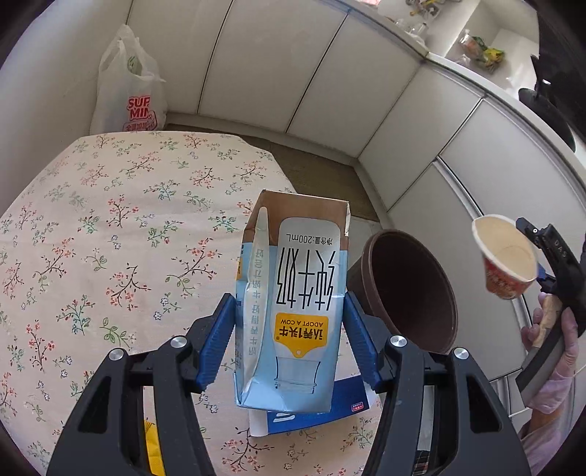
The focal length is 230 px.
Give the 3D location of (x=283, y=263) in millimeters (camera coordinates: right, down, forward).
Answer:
(-3, 10, 108)

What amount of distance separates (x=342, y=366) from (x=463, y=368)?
0.225 m

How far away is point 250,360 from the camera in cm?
9.5

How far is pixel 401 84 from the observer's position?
28.56 inches

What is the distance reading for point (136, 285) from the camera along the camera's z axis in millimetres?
206

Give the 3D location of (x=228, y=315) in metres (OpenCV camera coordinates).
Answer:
(-0.028, 0.033, 0.096)

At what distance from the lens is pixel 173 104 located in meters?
0.708

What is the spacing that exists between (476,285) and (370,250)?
429 mm

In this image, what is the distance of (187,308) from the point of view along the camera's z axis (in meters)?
0.219

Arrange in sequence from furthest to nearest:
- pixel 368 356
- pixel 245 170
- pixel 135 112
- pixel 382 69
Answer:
pixel 382 69 > pixel 135 112 > pixel 245 170 > pixel 368 356

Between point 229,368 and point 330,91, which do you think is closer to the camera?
point 229,368

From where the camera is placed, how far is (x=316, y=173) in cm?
97.8

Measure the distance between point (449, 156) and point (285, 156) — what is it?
0.682 metres

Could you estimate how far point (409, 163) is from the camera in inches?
29.60

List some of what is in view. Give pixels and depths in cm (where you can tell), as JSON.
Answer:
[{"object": "floral table", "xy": [110, 238], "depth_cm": 22.0}, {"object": "brown bin", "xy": [403, 289], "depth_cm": 48.8}, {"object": "cup", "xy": [507, 256]}, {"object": "yellow wrapper", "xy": [152, 447]}, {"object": "white plastic bag", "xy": [128, 92], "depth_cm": 45.7}, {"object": "blue carton", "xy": [311, 418], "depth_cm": 14.9}]

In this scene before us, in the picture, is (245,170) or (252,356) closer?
(252,356)

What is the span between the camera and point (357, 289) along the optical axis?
1.113ft

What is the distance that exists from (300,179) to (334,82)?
448 mm
